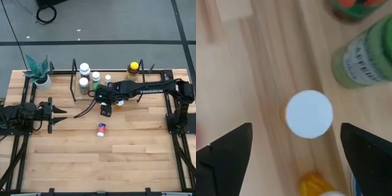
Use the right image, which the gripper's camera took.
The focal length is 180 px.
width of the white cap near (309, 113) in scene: 4cm
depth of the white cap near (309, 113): 16cm
